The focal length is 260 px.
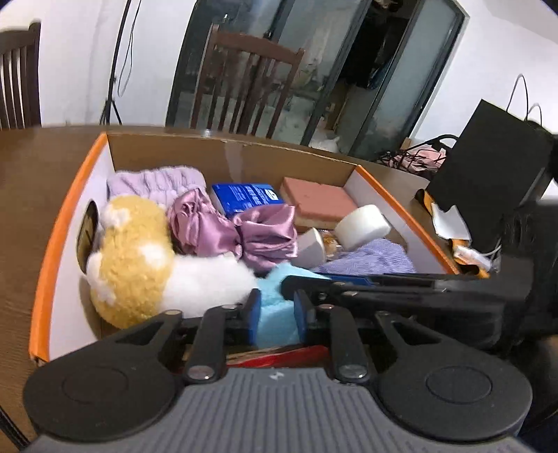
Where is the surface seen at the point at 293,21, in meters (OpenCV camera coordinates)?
(0.107, -1.519, 1.405)

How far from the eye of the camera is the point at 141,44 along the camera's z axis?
1105 mm

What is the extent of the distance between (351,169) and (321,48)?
72.61 inches

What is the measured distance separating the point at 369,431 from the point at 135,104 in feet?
6.10

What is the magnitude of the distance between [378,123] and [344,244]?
242.8 cm

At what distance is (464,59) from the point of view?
1712 millimetres

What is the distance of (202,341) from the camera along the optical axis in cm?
7.6

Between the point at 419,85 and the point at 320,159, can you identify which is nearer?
the point at 320,159

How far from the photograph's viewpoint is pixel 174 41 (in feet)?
3.89

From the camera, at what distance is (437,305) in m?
0.10

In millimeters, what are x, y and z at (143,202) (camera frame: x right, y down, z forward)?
(-97, -22, 169)

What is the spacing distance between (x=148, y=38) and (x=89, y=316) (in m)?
1.70

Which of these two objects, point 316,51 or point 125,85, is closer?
point 125,85

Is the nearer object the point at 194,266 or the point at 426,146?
the point at 194,266

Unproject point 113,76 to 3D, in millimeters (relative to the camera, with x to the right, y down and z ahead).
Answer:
(-929, -879, 1045)

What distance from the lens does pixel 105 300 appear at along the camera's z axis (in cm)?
11.9

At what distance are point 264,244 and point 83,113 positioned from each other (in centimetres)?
176.3

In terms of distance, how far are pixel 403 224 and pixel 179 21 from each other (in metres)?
1.69

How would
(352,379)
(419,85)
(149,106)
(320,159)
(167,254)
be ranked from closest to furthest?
(352,379) → (167,254) → (320,159) → (149,106) → (419,85)

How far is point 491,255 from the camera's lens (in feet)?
1.37

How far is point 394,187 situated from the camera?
1.871 ft

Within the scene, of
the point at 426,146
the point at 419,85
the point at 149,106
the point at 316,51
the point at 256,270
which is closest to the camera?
the point at 256,270

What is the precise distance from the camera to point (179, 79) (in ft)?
4.82
